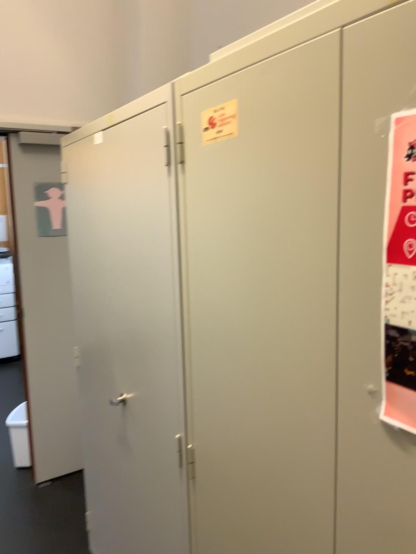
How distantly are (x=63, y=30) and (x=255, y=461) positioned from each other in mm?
2479

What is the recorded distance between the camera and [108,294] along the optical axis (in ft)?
5.25

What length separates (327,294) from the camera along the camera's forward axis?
0.73 meters

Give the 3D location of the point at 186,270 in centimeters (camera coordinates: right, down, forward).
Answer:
(-5, 0, 110)

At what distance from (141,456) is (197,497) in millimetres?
350

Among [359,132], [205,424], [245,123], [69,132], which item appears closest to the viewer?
[359,132]

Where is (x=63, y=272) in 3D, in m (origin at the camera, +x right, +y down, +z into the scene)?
(-0.83, 0.01, 2.65)

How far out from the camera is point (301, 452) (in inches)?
32.4

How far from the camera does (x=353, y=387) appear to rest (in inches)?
27.6

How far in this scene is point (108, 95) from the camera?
8.85 feet

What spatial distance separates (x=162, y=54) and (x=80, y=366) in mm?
1677

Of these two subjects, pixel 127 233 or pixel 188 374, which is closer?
pixel 188 374

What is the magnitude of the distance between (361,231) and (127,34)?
2380 mm

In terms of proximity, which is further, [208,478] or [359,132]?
[208,478]

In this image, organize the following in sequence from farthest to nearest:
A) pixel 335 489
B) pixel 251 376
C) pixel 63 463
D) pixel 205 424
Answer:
pixel 63 463 > pixel 205 424 > pixel 251 376 > pixel 335 489

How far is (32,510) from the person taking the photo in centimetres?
246

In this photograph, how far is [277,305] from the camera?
833mm

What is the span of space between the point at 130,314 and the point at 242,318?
59 centimetres

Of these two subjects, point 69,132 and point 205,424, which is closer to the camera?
point 205,424

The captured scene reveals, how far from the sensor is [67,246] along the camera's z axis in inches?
82.8

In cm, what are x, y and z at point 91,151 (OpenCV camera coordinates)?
(-41, -42, 162)

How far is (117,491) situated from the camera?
1.72 metres

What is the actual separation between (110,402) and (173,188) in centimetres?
93
